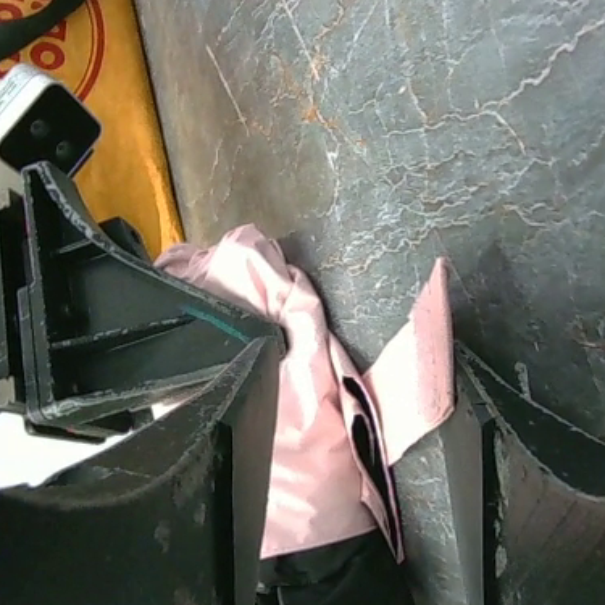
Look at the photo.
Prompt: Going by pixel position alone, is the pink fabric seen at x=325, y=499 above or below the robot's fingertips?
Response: Below.

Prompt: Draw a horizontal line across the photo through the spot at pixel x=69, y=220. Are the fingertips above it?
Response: No.

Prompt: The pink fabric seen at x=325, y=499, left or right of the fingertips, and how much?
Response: Left: 1.1 cm.

